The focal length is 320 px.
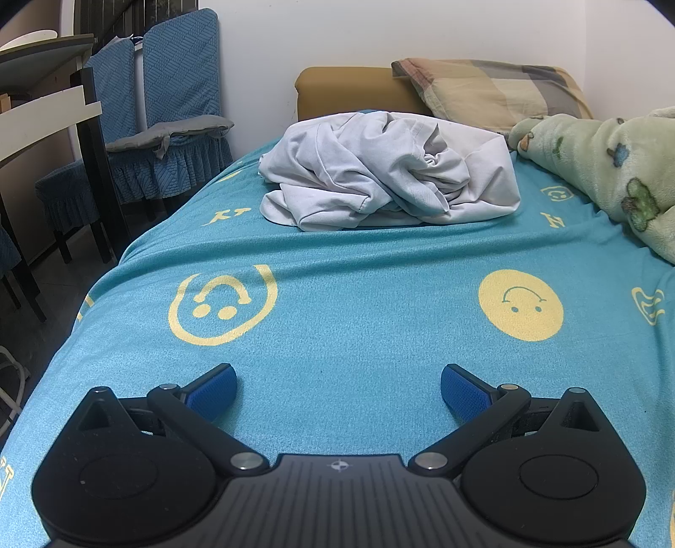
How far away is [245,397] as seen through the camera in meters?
0.148

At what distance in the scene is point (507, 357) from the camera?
0.161m

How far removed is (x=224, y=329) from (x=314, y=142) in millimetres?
180

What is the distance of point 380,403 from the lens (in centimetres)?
14.5

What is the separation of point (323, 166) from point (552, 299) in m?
0.211

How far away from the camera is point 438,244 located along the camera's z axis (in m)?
0.223

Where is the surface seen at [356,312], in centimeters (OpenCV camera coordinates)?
(1.0, 1.1, 19.2)

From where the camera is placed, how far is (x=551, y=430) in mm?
62

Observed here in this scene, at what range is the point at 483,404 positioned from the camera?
0.101 metres

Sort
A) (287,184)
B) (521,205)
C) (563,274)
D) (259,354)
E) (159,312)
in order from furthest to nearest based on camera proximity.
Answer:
1. (521,205)
2. (287,184)
3. (563,274)
4. (159,312)
5. (259,354)

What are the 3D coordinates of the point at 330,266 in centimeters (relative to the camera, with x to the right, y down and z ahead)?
(-0.6, -1.9, 21.5)

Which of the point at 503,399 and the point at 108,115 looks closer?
the point at 503,399

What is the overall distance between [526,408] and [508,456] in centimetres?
3.4

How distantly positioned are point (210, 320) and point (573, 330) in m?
0.243

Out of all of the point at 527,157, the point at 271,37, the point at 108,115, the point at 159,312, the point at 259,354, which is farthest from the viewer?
the point at 108,115

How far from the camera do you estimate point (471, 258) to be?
232mm

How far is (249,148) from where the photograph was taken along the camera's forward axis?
115.4cm

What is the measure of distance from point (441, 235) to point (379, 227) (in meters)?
0.052

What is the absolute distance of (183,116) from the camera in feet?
3.323

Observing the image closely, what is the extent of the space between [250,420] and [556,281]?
242mm

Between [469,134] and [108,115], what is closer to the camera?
[469,134]

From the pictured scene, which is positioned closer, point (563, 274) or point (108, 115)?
point (563, 274)

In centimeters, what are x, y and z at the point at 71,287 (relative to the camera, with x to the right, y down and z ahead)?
(-106.7, -2.7, 92.0)
